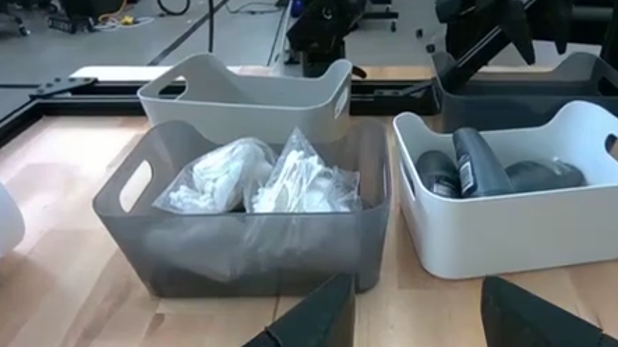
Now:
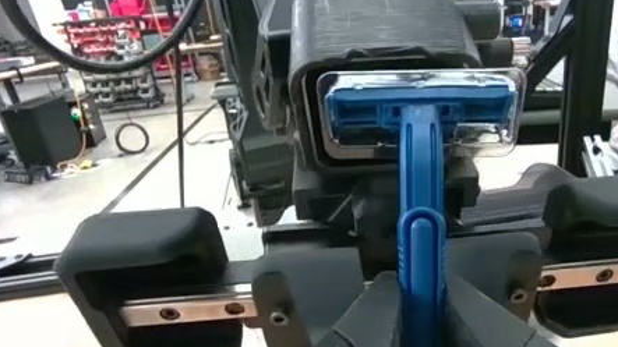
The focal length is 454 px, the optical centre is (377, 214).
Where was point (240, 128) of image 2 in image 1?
out of view
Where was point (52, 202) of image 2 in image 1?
[96, 54]
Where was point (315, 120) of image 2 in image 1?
moved
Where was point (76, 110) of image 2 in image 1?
out of view
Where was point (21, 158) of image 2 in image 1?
[64, 5]
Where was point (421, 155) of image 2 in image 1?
moved
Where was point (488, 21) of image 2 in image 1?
moved
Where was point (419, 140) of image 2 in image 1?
moved
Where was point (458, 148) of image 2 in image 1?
moved
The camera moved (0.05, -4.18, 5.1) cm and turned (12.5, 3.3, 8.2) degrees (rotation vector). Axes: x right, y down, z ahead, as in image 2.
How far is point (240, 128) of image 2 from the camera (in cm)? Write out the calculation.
Match in image 1: out of view, so can't triangulate
Depth ≈ 45.1 cm
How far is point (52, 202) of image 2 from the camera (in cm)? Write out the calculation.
Match in image 1: (96, 54)
Lens distortion: small
Corrected for the turn = (96, 54) rotated by (-12.5, -3.3, -8.2) degrees = (58, 197)
Shift in x = 58 - 52 = 6 px, too small to triangulate
Depth ≈ 305.4 cm
